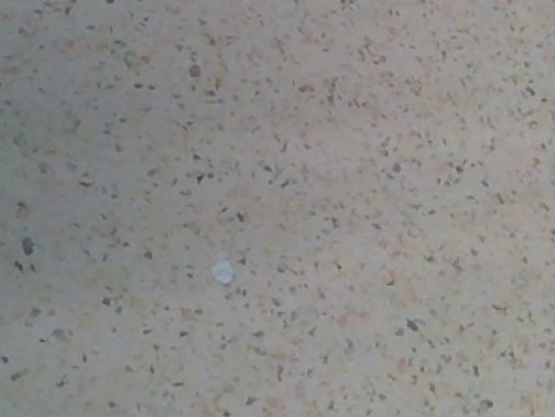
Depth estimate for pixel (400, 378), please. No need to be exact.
26 cm.

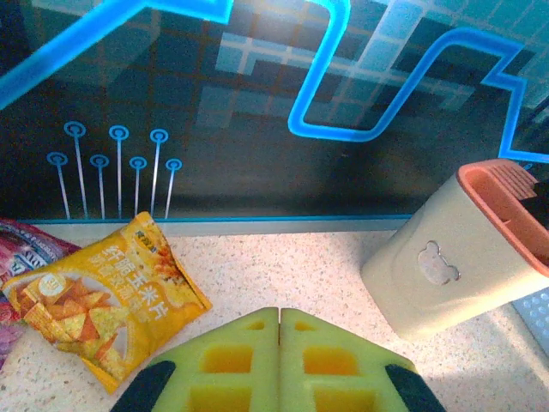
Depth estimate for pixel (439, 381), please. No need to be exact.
41 cm.

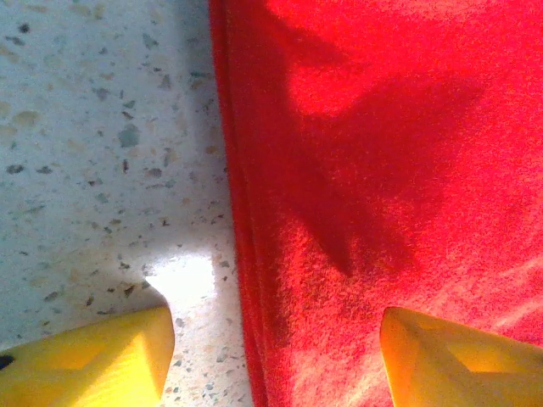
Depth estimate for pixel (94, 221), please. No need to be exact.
7 cm.

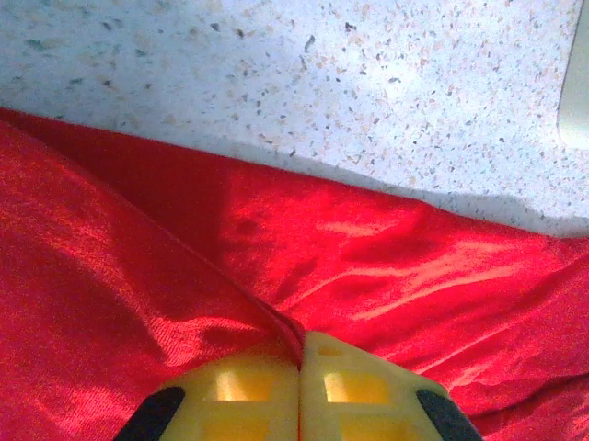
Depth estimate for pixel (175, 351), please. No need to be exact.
12 cm.

